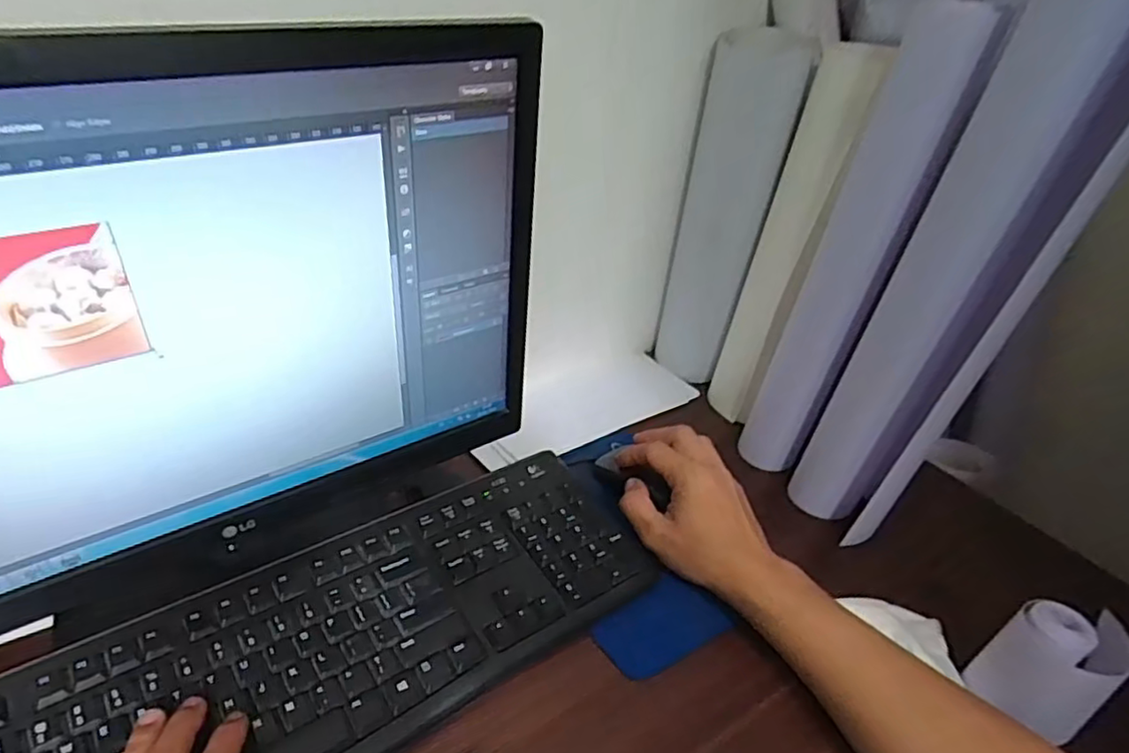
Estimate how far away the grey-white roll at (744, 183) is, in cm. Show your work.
Edges: (774, 26), (663, 366)
Actual size ≈ 34.3 cm
Size in pixels = sqrt((774 - 663)^2 + (366 - 26)^2) = 358 px
Focal length ≈ 640 px
Depth = focal length * actual size / size in pixels = 640 * 34.3 / 358 = 61.3 cm
